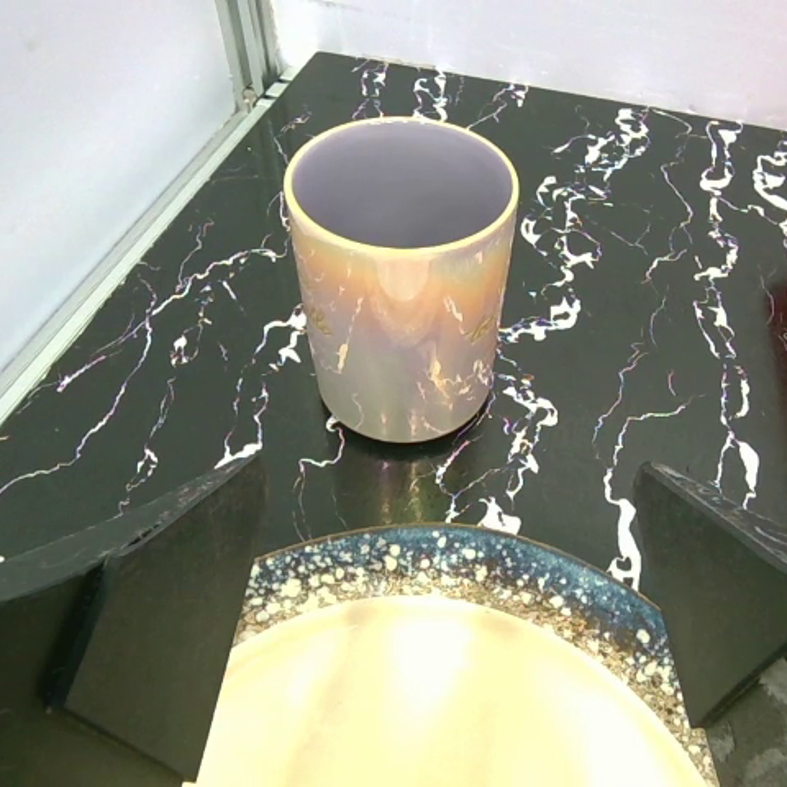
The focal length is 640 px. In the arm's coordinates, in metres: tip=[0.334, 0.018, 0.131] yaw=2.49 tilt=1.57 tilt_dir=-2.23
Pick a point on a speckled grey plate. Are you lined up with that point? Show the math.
Speckled grey plate: pixel (482, 566)
Spot straight below the gripper: (439, 647)
Gap right in the image ≈ 0.016 m
Gap up in the image ≈ 0.030 m
Image right, in the arm's axes = (cos(yaw), sin(yaw)) = (cos(2.49), sin(2.49)) = (-0.795, 0.606)
Image up, in the arm's axes = (-sin(yaw), cos(yaw)) = (-0.606, -0.795)
Move = gap right × image right + gap up × image up = 0.016 × (-0.795, 0.606) + 0.030 × (-0.606, -0.795) = (-0.031, -0.014) m
Target = tip + move = (0.334, 0.018) + (-0.031, -0.014) = (0.303, 0.004) m
Distance to move = √((-0.031)² + (-0.014)²) = 0.034 m
Lined up (within 0.02 m)? 0.034 ≥ 0.02, so no
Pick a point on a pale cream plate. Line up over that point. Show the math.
Pale cream plate: pixel (399, 692)
Spot straight below the gripper: (439, 647)
Gap right in the image ≈ -0.013 m
Gap up in the image ≈ -0.015 m
Image right, in the arm's axes = (cos(yaw), sin(yaw)) = (cos(2.49), sin(2.49)) = (-0.795, 0.606)
Image up, in the arm's axes = (-sin(yaw), cos(yaw)) = (-0.606, -0.795)
Move = gap right × image right + gap up × image up = -0.013 × (-0.795, 0.606) + (-0.015) × (-0.606, -0.795) = (0.019, 0.004) m
Target = tip + move = (0.334, 0.018) + (0.019, 0.004) = (0.353, 0.022) m
Distance to move = √(0.019² + 0.004²) = 0.019 m
Lined up to begin with (within 0.02 m)? 0.019 < 0.02, so yes
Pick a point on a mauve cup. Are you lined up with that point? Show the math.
Mauve cup: pixel (402, 204)
Spot straight below the gripper: (439, 647)
Gap right in the image ≈ -0.022 m
Gap up in the image ≈ 0.164 m
Image right, in the arm's axes = (cos(yaw), sin(yaw)) = (cos(2.49), sin(2.49)) = (-0.795, 0.606)
Image up, in the arm's axes = (-sin(yaw), cos(yaw)) = (-0.606, -0.795)
Move = gap right × image right + gap up × image up = -0.022 × (-0.795, 0.606) + 0.164 × (-0.606, -0.795) = (-0.082, -0.144) m
Target = tip + move = (0.334, 0.018) + (-0.082, -0.144) = (0.252, -0.126) m
Distance to move = √((-0.082)² + (-0.144)²) = 0.166 m
Lined up (within 0.02 m)? 0.166 ≥ 0.02, so no
